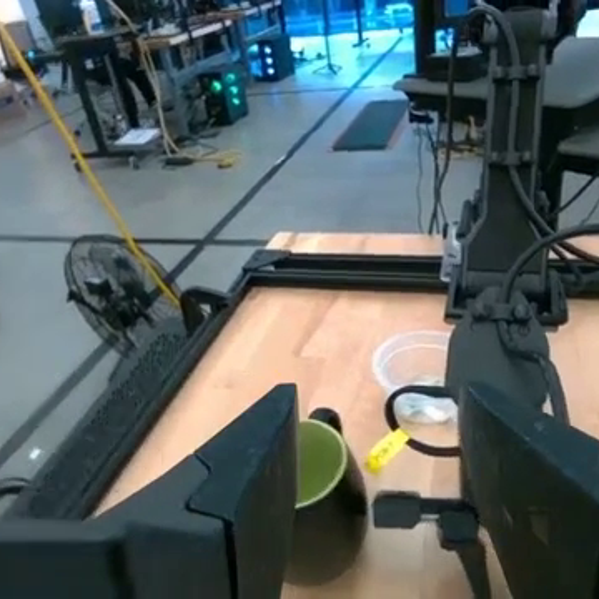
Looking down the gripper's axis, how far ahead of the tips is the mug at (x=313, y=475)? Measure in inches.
Approximately 9.8 in.
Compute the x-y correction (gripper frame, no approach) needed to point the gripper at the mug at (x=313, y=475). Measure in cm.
Move 2.0 cm to the left and 20.9 cm down.
